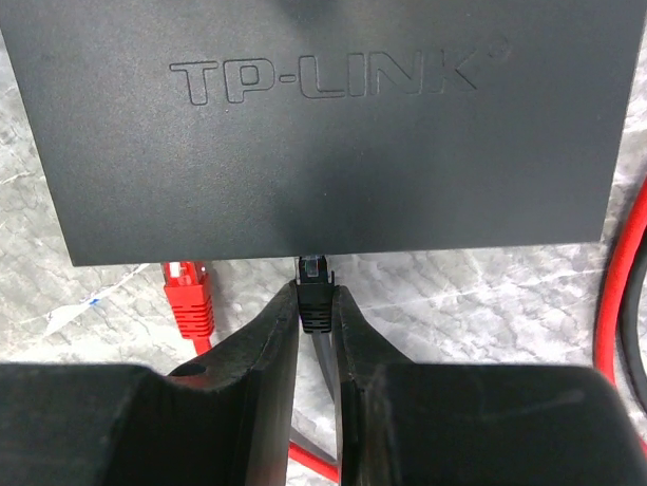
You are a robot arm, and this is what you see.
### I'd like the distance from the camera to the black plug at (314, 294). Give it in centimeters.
It's roughly 13.9 cm from the lens.

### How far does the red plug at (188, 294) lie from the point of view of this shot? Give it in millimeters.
Looks like 140 mm.

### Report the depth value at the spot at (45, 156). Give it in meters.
Approximately 0.111 m.

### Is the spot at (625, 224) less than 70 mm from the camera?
No

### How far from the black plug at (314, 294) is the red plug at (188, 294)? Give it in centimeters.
About 4.2 cm apart.

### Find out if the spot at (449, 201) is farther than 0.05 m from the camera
Yes

